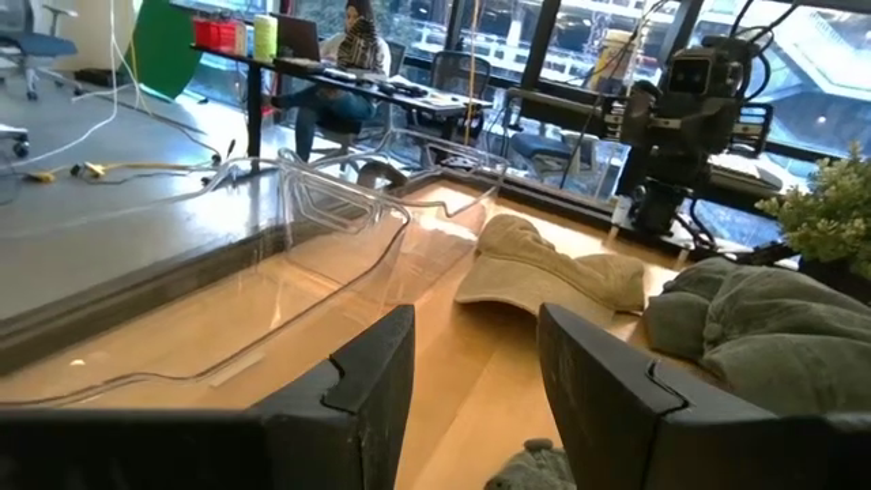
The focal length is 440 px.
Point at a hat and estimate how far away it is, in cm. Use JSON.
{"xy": [524, 276], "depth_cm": 42.1}
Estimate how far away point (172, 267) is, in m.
0.359
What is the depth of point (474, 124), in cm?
236.8
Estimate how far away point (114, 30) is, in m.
3.647
